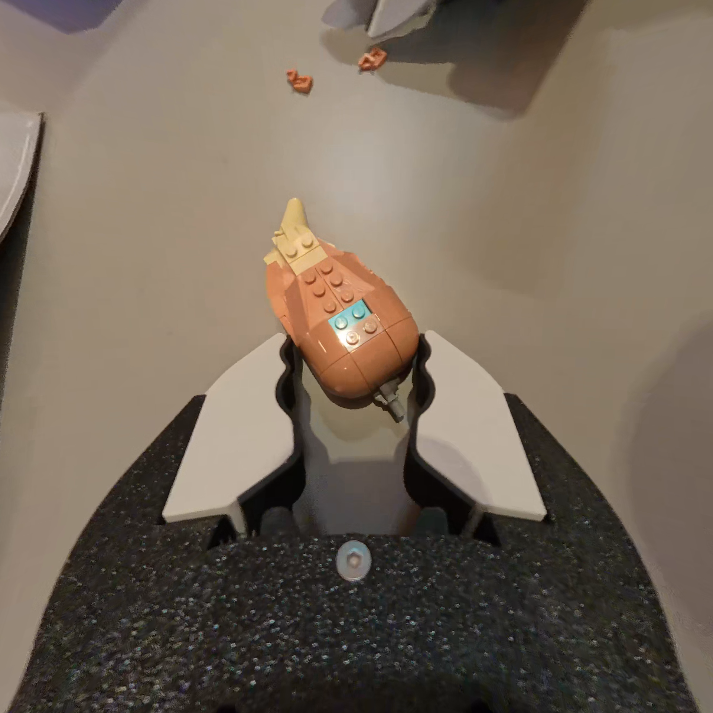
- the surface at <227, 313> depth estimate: 14.9 cm
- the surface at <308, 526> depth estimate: 13.2 cm
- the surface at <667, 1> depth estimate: 17.7 cm
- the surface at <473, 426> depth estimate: 8.0 cm
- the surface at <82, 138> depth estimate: 16.6 cm
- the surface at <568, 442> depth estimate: 13.7 cm
